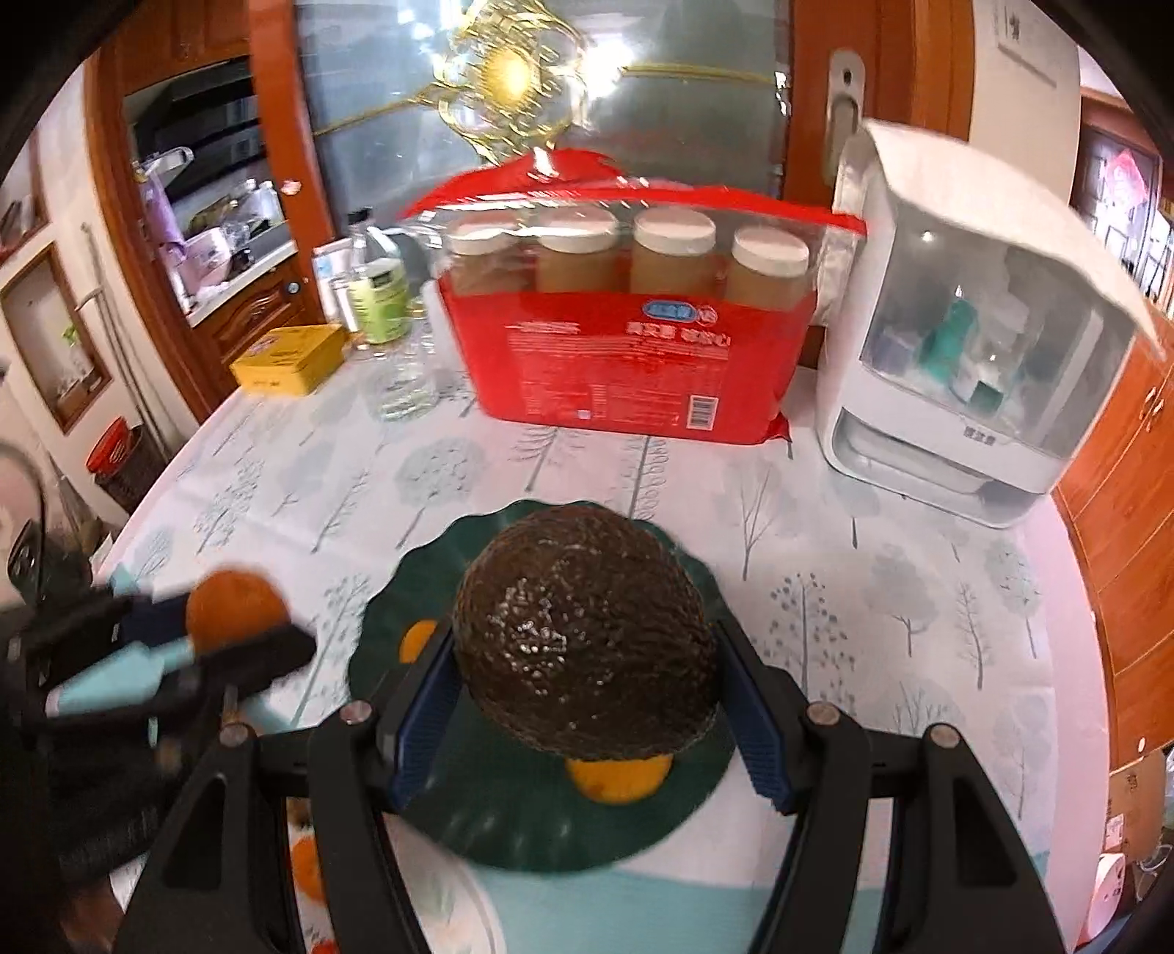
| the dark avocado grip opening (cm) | 6 |
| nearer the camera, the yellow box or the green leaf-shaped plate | green leaf-shaped plate |
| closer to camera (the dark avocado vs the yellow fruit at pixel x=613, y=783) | dark avocado |
